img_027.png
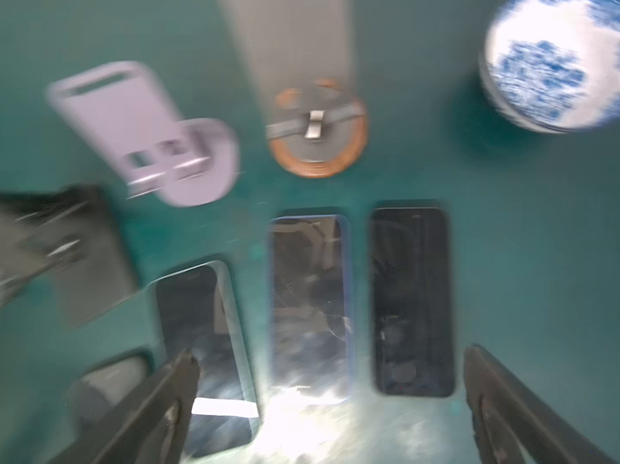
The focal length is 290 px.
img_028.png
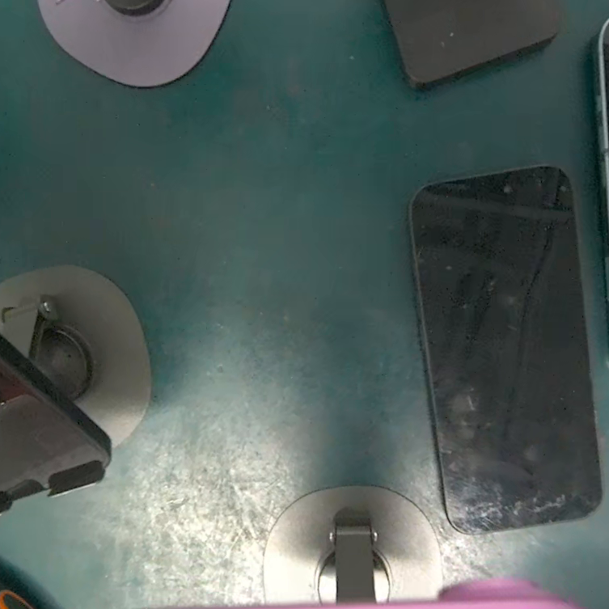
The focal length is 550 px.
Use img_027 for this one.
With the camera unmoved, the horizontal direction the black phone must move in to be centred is left.
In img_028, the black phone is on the right.
